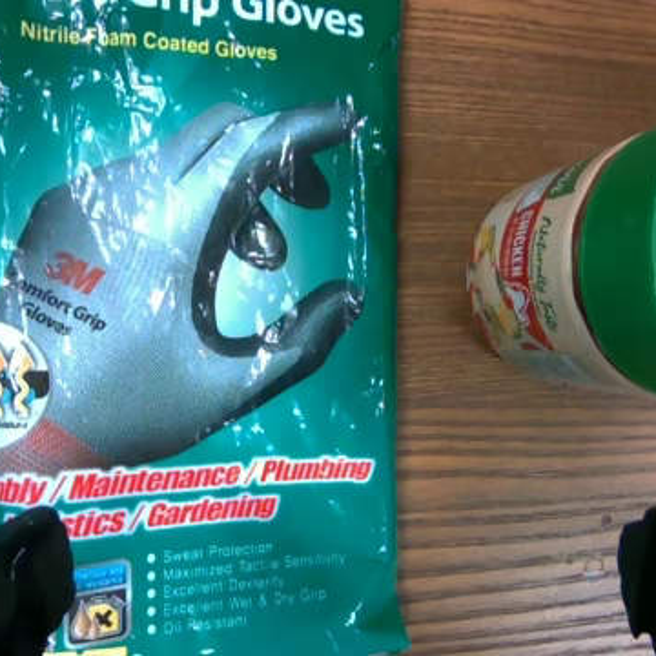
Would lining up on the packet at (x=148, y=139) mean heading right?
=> nope
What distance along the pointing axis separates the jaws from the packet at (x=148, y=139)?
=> 9.1 cm
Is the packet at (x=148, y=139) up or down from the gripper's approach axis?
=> up
